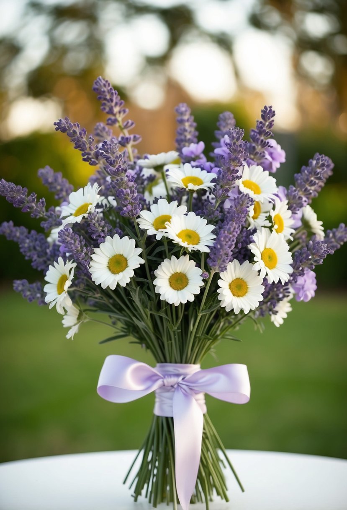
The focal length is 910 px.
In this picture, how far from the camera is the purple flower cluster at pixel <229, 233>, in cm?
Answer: 68.6cm
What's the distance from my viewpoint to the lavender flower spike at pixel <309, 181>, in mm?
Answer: 772mm
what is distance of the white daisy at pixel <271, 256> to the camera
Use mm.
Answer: 722mm
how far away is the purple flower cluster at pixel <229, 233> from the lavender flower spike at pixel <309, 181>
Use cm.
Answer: 12.1cm
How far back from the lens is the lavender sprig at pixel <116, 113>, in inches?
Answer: 30.8in
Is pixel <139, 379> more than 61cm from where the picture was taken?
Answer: yes
